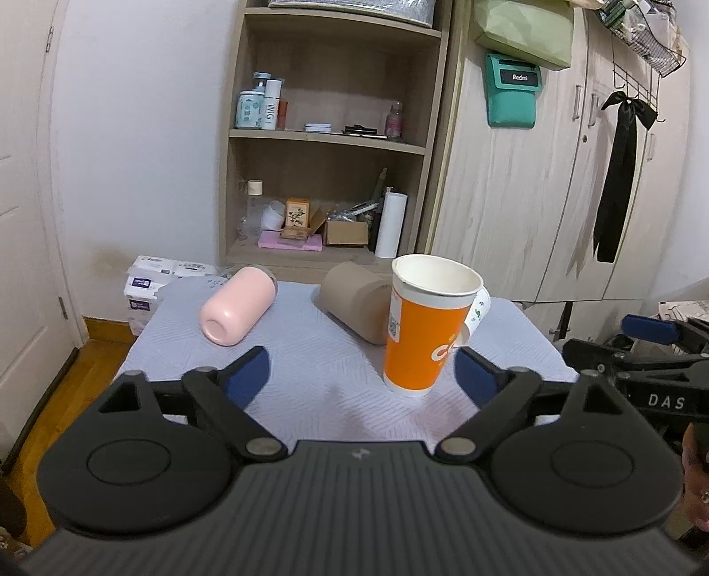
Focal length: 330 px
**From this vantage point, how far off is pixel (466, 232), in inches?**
30.5 inches

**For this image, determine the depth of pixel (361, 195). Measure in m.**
1.040 meters

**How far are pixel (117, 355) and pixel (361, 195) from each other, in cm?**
126.0 centimeters

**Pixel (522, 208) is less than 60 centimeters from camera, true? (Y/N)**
N

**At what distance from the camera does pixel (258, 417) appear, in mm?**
276 millimeters

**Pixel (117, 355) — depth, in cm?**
116.1 centimeters

